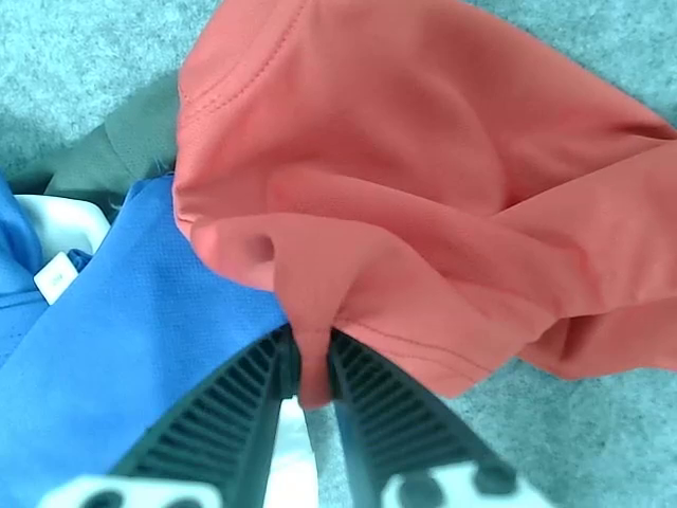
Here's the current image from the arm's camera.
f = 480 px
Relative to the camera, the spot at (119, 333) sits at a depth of 17.0 centimeters.
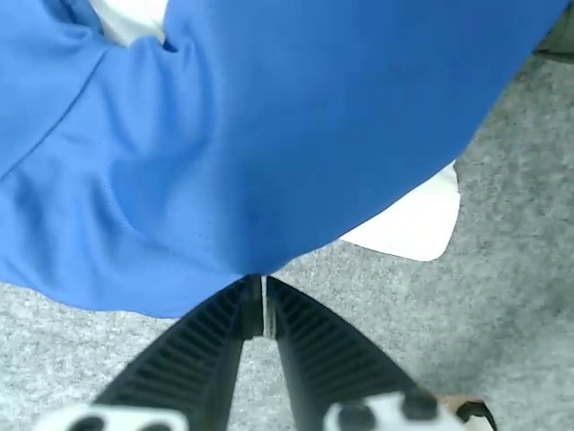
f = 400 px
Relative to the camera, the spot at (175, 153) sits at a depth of 12.2 centimeters.
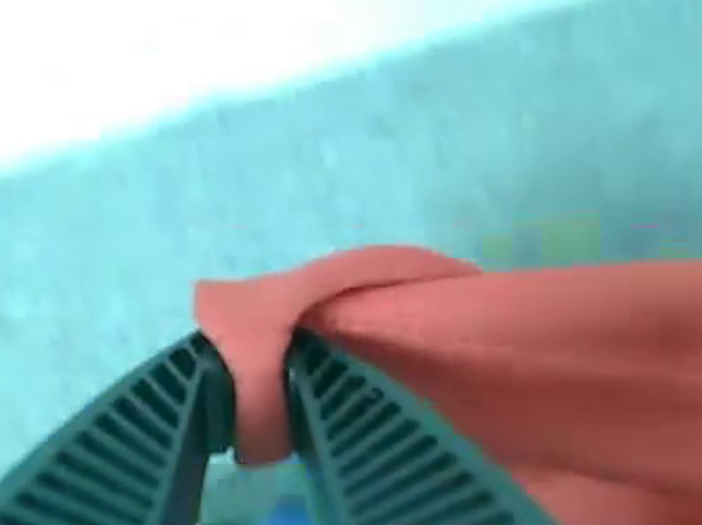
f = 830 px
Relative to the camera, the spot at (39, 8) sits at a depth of 43.9 centimeters.
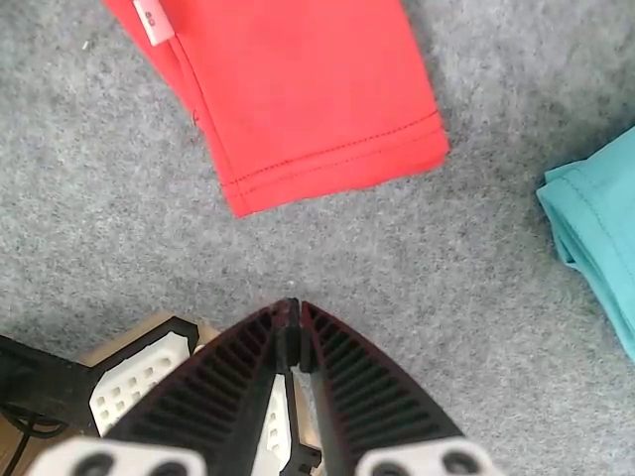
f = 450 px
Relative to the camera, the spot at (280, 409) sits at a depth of 24.7 centimeters.
